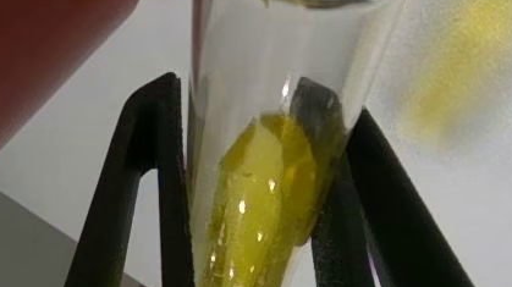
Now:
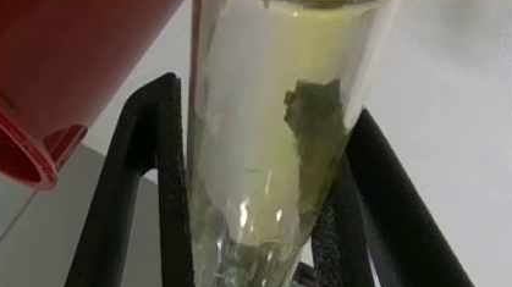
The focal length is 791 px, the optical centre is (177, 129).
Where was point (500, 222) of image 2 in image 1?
hidden
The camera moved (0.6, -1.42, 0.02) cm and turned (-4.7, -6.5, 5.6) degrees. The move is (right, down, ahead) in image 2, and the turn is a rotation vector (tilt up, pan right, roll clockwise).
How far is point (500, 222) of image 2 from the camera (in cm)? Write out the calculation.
Same point in image 1: hidden, so can't triangulate
Depth ≈ 28.1 cm
